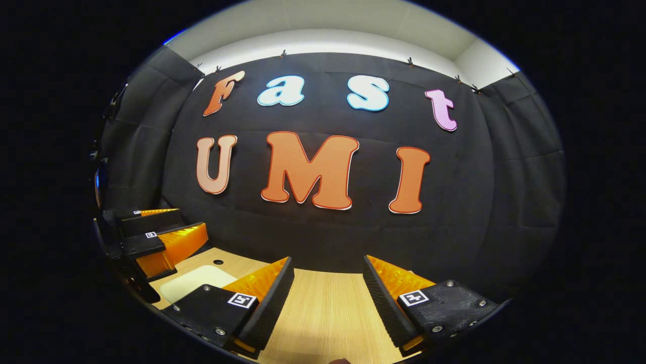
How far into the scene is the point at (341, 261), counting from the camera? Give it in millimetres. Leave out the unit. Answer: 637
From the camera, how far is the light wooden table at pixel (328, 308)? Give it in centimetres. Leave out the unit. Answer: 41.0
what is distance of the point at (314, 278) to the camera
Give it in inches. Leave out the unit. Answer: 24.2
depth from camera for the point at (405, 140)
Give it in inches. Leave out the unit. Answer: 22.7
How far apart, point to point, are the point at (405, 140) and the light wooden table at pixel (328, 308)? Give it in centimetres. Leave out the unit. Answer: 77.9
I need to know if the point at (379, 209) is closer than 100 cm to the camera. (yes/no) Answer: Yes.
